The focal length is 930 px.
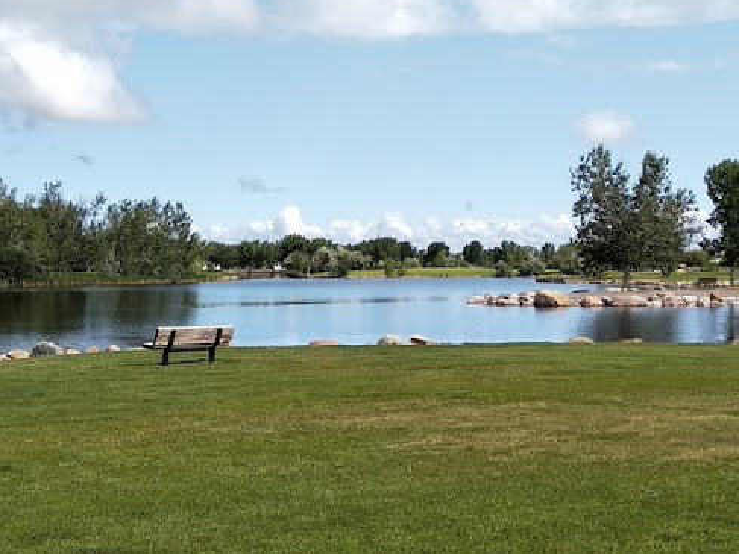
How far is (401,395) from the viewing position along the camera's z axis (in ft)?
45.7

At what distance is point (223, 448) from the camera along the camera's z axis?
394 inches

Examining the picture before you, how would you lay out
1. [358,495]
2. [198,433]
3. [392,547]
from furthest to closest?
[198,433], [358,495], [392,547]

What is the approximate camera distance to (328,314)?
67.1 meters

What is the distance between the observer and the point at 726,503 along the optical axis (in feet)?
23.4

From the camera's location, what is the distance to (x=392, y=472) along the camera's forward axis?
337 inches

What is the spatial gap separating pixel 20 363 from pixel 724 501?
17.1 m

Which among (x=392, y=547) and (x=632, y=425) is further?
(x=632, y=425)

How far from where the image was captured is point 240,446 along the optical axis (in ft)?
33.0

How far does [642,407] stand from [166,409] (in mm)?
6529

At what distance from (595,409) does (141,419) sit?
5.94 m

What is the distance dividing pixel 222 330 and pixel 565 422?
1038cm

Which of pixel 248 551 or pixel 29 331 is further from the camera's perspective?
pixel 29 331

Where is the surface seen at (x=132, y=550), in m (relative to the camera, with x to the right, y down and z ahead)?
(-1.66, 1.93, 6.57)

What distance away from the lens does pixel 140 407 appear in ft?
43.6

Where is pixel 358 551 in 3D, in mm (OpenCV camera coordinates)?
(-69, 1877, 6296)

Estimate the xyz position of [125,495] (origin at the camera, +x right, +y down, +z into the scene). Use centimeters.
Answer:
(-211, 190, 811)

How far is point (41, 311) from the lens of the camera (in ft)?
224

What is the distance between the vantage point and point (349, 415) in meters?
12.0

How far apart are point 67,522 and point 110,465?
207 cm

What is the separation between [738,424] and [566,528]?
15.9 ft

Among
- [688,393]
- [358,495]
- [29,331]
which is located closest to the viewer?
[358,495]

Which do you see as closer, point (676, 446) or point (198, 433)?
point (676, 446)
